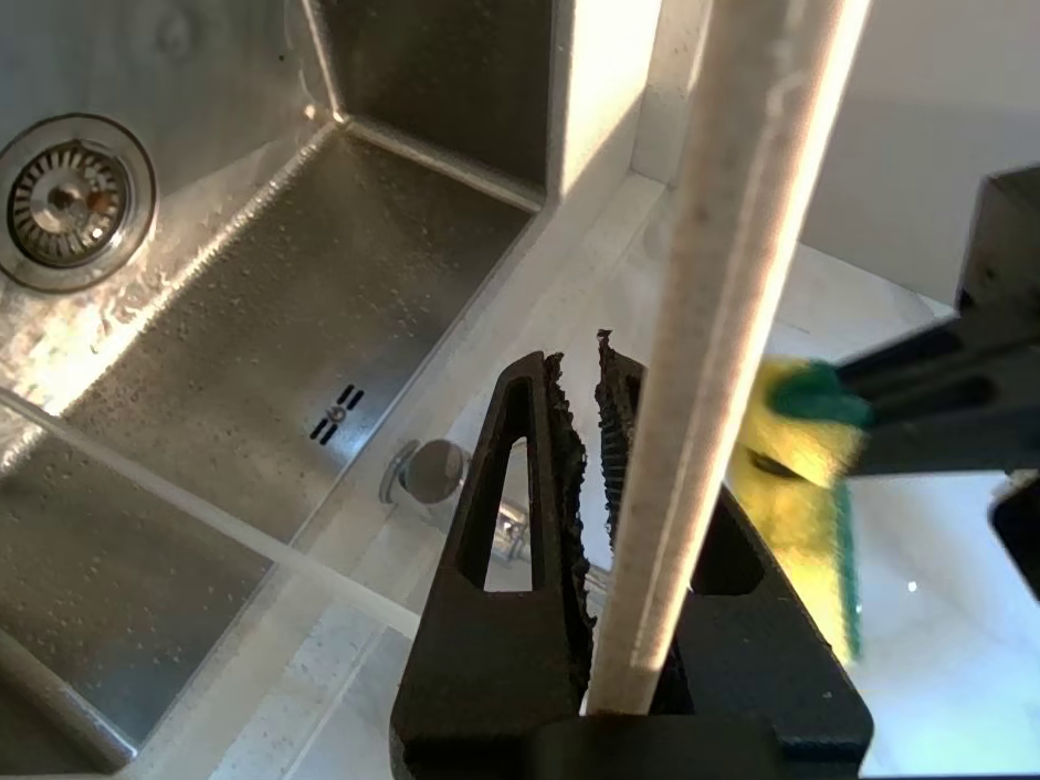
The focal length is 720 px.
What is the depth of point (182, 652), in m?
0.435
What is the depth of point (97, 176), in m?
0.451
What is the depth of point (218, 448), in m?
0.494
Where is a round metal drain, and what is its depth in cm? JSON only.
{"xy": [70, 189], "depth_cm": 43.8}
